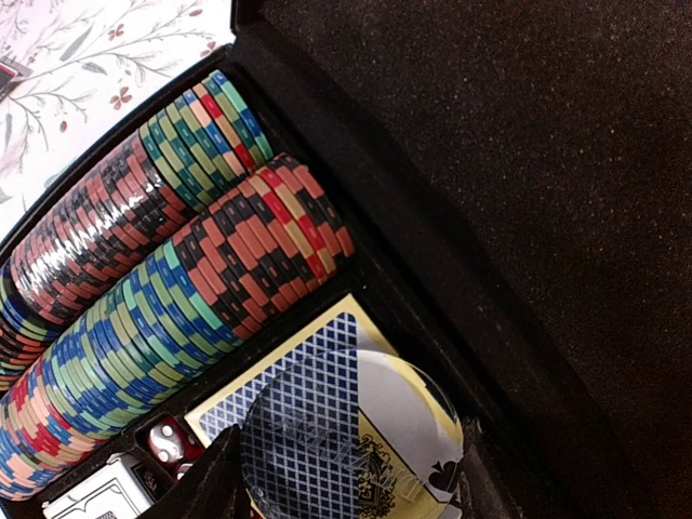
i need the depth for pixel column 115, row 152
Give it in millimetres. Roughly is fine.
100
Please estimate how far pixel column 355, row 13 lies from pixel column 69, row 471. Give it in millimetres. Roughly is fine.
187
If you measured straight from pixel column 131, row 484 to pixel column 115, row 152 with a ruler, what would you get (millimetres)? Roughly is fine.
111
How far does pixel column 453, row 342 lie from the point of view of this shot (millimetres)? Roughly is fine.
94
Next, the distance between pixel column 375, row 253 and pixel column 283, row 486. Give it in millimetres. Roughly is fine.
64
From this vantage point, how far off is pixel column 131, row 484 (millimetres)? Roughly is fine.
94
